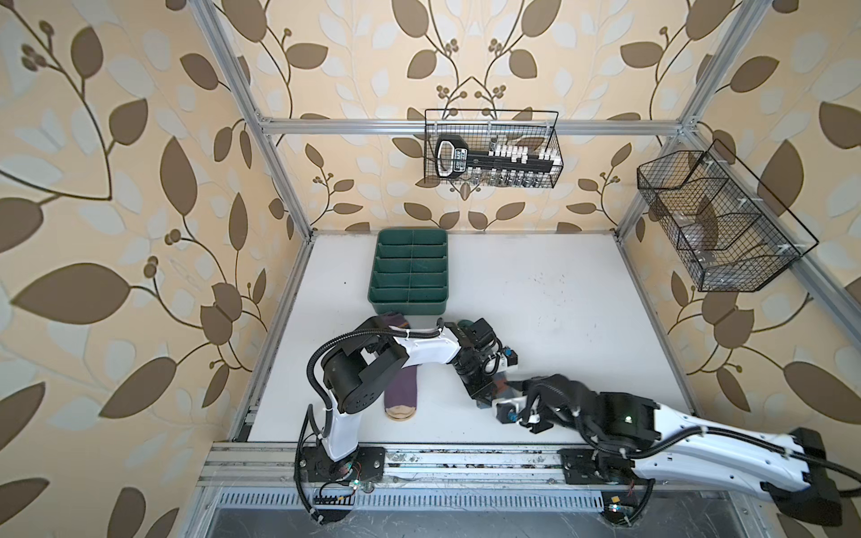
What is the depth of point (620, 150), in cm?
100.4
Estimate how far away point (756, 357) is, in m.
0.721
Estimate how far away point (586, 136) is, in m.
0.960
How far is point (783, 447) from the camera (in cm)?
45.5
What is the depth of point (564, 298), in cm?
104.8
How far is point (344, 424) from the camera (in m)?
0.559
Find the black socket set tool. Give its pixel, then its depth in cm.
(454, 159), 85.2 cm
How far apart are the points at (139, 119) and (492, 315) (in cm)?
95.1
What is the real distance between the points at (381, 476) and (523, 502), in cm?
31.2
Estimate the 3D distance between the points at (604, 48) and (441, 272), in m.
0.712
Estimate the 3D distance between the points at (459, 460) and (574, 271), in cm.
68.6
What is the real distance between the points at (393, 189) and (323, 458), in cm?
79.1
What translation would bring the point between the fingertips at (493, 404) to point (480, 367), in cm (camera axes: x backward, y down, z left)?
4.5, -10.7, 3.7
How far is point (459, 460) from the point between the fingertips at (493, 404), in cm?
15.0
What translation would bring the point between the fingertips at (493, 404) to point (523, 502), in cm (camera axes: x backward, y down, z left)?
12.0, 16.1, -4.6
